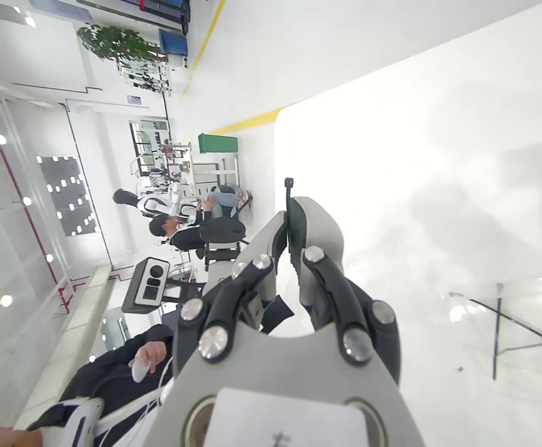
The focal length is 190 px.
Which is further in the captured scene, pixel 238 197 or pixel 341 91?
pixel 238 197

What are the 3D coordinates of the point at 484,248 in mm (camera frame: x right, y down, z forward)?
(214, 43, 205)

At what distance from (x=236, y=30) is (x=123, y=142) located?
196.71 inches

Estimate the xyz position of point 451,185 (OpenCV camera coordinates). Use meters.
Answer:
(0.193, -0.028, 0.222)

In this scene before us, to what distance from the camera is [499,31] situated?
0.17 metres

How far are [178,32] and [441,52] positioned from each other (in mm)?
5783

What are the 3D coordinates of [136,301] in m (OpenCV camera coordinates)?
(-0.197, 0.121, 0.246)

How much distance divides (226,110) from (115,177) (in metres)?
4.60

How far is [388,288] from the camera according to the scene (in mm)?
305

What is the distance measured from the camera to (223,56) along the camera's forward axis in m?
2.60

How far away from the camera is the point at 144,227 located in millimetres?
5810

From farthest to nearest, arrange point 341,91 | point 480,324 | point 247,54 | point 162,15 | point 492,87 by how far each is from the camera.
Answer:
point 162,15
point 247,54
point 341,91
point 480,324
point 492,87

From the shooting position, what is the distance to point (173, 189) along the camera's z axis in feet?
8.14

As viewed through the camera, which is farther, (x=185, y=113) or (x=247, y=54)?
(x=185, y=113)

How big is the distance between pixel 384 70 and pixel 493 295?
0.31m

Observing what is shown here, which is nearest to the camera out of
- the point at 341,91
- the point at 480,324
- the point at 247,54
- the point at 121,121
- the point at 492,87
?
the point at 492,87

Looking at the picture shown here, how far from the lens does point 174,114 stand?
222.63 inches

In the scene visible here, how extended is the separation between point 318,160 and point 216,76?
344.5 centimetres

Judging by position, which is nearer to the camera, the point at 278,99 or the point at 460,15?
the point at 460,15

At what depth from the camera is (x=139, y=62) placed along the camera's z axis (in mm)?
4368

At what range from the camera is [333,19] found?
1.10 metres

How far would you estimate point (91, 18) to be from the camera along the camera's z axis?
3307 mm

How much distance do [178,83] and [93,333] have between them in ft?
21.42
